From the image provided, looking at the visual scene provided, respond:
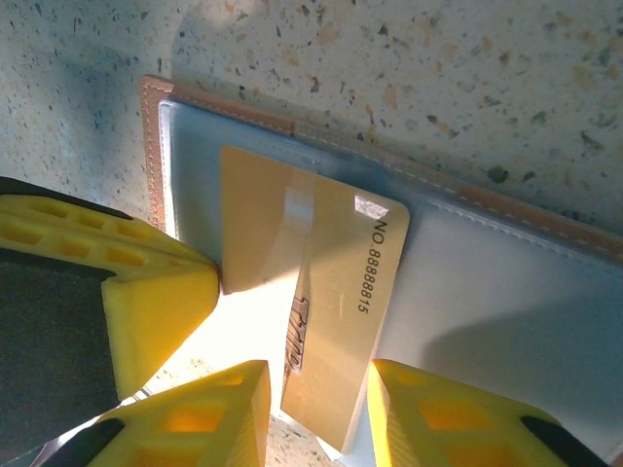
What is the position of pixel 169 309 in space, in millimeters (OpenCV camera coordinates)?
(-39, 20, 102)

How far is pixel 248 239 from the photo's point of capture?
4.41 inches

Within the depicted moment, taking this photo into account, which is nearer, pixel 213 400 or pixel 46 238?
pixel 213 400

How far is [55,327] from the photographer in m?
0.084

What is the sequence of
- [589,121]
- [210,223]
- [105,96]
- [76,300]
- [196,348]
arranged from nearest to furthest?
[589,121], [76,300], [210,223], [105,96], [196,348]

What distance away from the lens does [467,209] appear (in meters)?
0.076

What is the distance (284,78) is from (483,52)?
47mm

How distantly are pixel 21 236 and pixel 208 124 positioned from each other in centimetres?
5.5

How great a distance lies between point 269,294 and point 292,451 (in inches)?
3.33

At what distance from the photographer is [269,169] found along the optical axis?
9.9 centimetres

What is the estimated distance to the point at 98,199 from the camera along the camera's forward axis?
176 millimetres

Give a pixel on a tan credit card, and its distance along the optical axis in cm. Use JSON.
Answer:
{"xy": [341, 293], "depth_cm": 9.8}

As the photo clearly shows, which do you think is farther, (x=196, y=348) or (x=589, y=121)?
(x=196, y=348)

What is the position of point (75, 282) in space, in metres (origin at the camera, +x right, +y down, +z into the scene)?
(-0.052, 0.010, 0.083)

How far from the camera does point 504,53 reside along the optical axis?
6.7cm

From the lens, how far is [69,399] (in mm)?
91

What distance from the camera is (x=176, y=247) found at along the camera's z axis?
0.120 meters

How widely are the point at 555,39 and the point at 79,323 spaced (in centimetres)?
11.0
